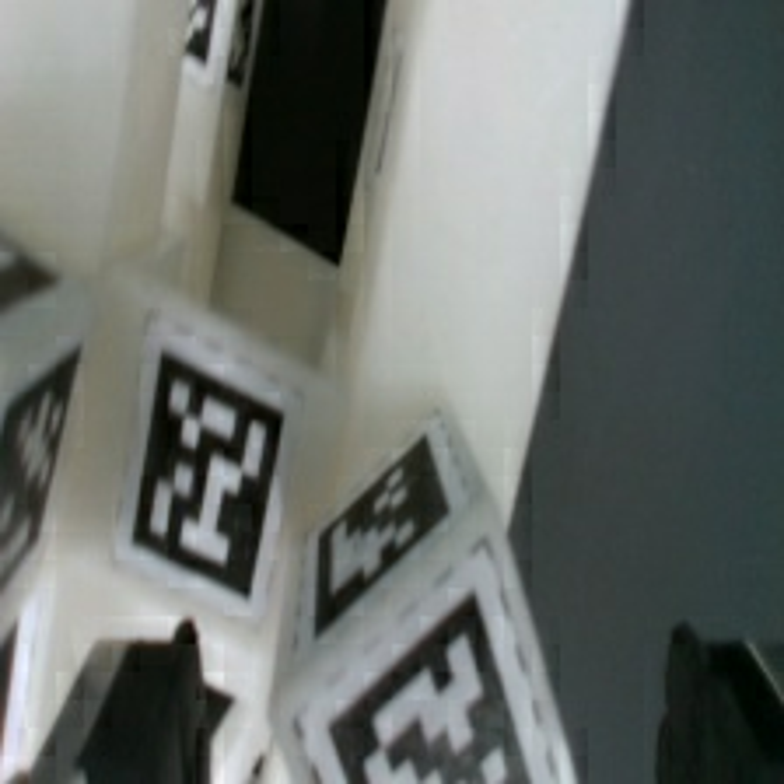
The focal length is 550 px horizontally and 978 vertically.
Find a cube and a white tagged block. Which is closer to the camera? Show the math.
Cube: at (432, 666), depth ≈ 6.4 cm
White tagged block: at (201, 512), depth ≈ 9.0 cm
Compare the depths: 6.4 < 9.0
Closer: cube
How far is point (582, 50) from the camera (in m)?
0.086
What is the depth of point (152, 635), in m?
0.093
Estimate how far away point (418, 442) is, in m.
0.086
